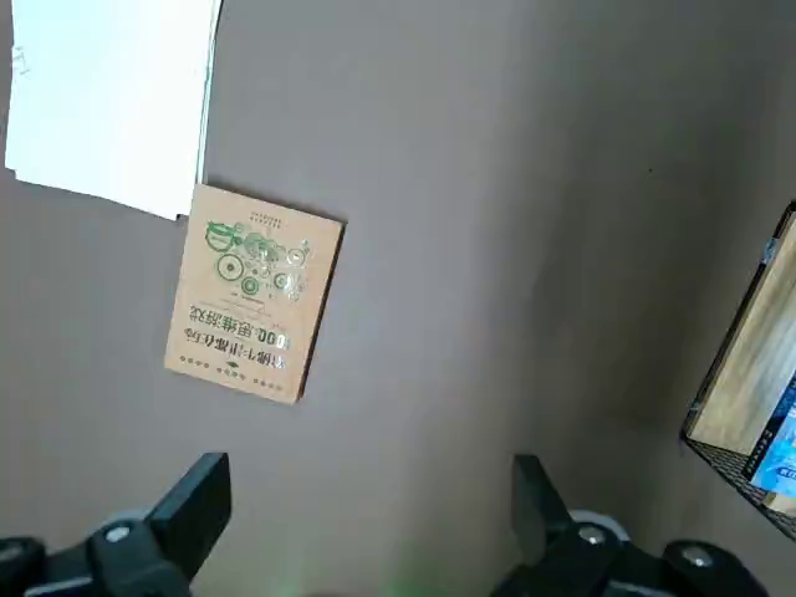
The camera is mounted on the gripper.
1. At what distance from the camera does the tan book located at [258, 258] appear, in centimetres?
That's 55.3 centimetres.
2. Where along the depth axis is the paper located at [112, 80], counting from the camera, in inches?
Estimated at 21.0 inches.
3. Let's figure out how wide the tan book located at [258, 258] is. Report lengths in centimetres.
Roughly 16.9 centimetres.
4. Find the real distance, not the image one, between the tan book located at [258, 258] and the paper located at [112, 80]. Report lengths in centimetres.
Estimated: 25.3 centimetres.
